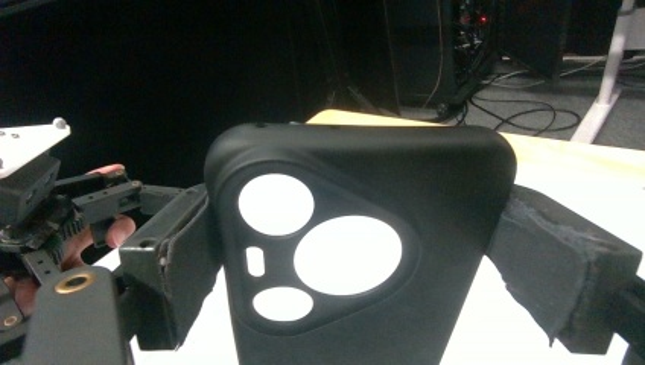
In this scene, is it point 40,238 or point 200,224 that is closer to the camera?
point 200,224

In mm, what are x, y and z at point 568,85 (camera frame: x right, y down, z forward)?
(1216, -473, 1618)

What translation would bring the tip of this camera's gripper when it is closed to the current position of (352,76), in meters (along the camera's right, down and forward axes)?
(0.139, -0.515, 1.488)

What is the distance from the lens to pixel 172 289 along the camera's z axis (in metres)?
0.068

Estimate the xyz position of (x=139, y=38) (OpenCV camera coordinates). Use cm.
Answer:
(-50.9, -39.9, 91.5)

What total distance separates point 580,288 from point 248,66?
4.299ft

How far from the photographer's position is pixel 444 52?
55.73 inches

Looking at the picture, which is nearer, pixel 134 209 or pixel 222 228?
pixel 222 228

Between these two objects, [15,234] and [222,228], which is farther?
[15,234]

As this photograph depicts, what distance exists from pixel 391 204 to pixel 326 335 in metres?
0.046

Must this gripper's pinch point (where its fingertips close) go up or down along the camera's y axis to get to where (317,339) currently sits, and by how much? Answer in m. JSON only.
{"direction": "down", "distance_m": 0.040}

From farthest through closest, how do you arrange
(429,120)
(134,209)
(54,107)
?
(429,120)
(54,107)
(134,209)

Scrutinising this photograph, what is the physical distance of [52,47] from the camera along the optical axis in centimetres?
76.9

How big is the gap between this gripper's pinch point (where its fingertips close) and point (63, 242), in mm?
209

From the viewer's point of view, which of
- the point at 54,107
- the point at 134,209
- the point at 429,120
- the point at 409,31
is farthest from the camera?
the point at 429,120

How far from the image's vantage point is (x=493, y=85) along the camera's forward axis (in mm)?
1817

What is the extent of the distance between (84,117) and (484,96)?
1760mm

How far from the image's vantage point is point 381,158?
0.248 feet

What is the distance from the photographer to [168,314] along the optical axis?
0.069 metres

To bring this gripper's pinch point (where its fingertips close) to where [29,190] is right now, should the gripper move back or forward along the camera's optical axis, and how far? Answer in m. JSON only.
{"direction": "forward", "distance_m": 0.092}

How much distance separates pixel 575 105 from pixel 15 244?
1893mm

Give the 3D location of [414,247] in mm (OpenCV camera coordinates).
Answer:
(24, 17, 86)

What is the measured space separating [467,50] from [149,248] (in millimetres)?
1834

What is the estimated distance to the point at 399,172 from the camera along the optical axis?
0.253 feet

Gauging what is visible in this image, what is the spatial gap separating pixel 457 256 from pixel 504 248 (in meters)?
0.012

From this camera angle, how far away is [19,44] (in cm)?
72.5

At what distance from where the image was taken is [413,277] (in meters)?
0.090
